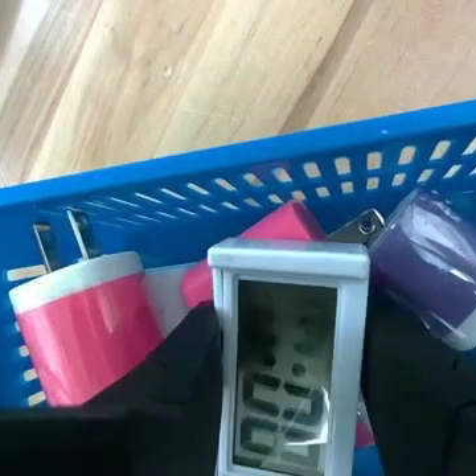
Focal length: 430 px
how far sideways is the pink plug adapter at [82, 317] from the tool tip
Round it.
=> 2 inches to the left.
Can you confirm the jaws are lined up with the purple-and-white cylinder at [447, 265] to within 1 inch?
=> no
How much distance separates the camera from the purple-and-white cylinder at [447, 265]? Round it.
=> It's about 4 inches away.
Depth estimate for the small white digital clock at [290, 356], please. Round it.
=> It's about 4 inches away.
